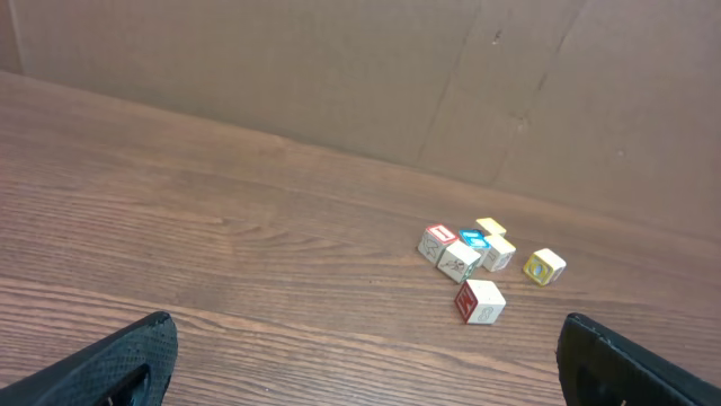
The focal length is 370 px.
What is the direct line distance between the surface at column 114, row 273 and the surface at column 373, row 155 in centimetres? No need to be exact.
43 centimetres
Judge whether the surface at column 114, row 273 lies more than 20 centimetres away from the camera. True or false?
True
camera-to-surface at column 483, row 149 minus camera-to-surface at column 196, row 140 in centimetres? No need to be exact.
11 centimetres
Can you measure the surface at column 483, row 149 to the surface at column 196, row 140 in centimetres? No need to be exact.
45 centimetres
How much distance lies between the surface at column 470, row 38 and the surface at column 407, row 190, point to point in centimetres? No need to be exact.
24 centimetres
